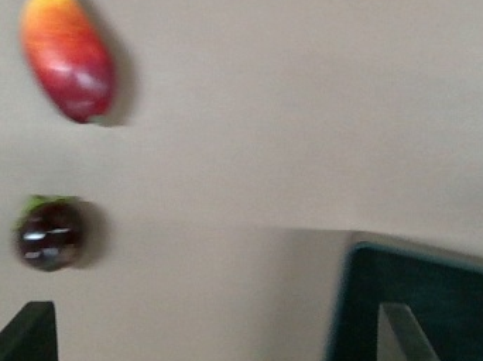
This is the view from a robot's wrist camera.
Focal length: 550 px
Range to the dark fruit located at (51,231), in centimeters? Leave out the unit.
45.2
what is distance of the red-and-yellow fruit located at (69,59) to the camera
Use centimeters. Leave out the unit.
44.5
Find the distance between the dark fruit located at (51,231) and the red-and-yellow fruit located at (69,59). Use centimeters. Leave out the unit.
14.3
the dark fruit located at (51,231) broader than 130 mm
no
